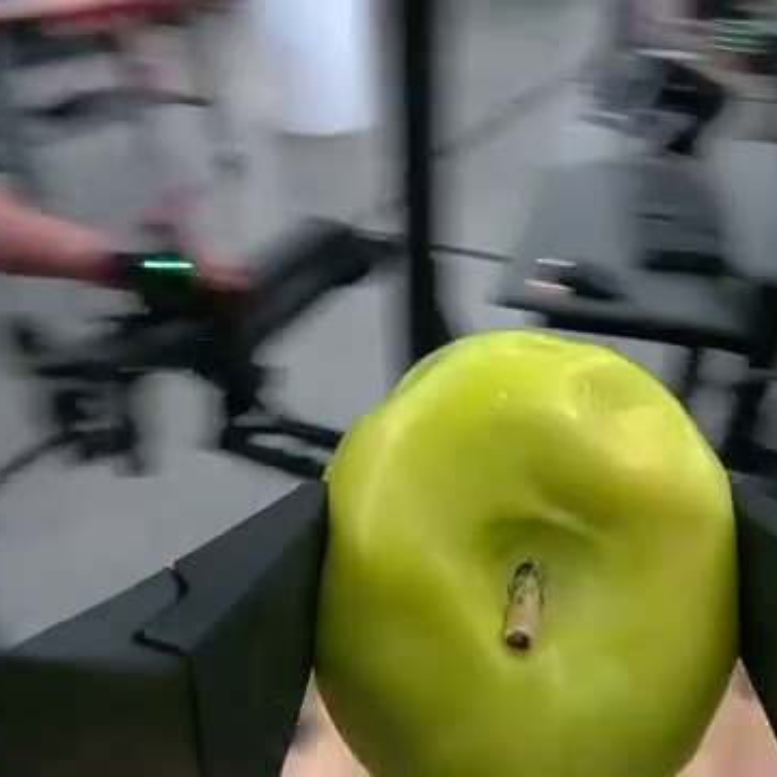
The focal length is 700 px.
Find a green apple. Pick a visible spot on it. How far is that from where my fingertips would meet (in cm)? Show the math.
Where the fingertips would meet: at (521, 511), depth ≈ 10.9 cm
Green apple: at (529, 624), depth ≈ 8.6 cm
Ahead = object depth - fingertip depth = 8.6 - 10.9 = -2.3 cm
Right of the fingertips ≈ -0.1 cm
Down from the fingertips ≈ 1.0 cm
Straight-line distance = sqrt(ahead^2 + right^2 + down^2) = sqrt((-2.3)^2 + (-0.1)^2 + 1.0^2) = 2.5 cm
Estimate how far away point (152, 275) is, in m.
0.657
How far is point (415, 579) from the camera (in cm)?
8.7
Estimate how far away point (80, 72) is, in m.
3.317
